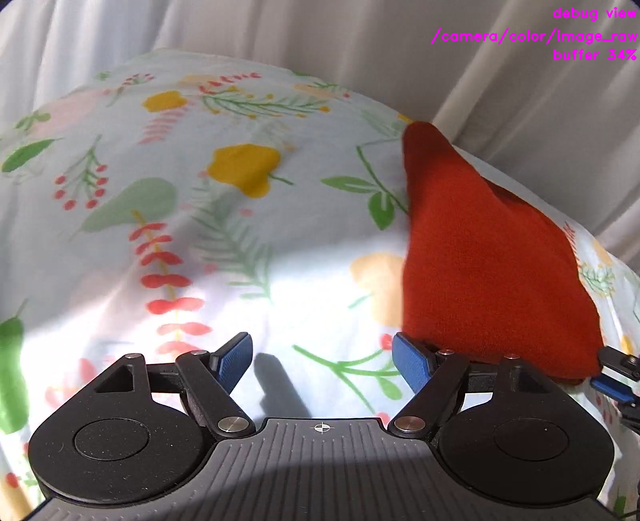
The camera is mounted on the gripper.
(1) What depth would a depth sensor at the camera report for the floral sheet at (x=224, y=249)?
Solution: Approx. 21.1 centimetres.
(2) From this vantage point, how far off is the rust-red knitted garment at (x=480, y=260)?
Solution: Approx. 18.4 centimetres.
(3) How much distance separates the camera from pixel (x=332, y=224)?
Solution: Approx. 25.2 centimetres.
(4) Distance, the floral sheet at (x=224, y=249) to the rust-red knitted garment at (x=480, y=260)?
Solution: Approx. 18.1 centimetres.
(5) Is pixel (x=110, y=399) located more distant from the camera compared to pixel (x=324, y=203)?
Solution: No.
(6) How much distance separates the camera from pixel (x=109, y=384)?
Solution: Approx. 7.2 centimetres.
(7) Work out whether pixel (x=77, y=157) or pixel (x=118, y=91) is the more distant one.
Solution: Pixel (x=118, y=91).
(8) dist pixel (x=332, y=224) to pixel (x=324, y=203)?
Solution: Approx. 2.6 centimetres.
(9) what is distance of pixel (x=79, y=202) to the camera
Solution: Approx. 19.8 centimetres.
